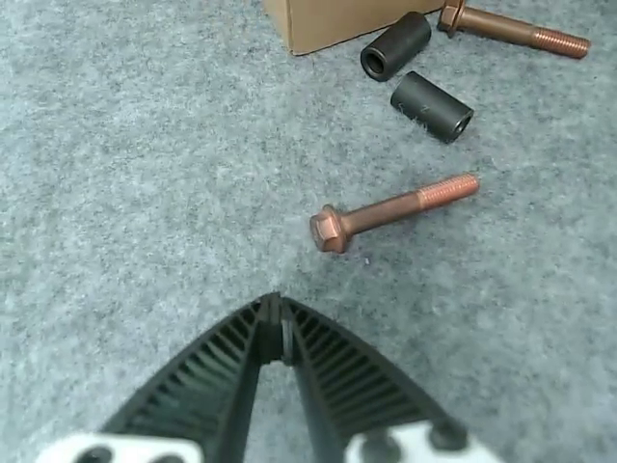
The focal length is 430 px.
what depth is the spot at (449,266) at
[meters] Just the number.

0.178

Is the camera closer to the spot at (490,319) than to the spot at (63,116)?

Yes.

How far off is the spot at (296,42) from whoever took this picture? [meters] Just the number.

0.218

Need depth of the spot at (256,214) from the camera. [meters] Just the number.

0.189

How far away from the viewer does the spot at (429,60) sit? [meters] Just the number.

0.224

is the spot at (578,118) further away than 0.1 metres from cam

Yes.

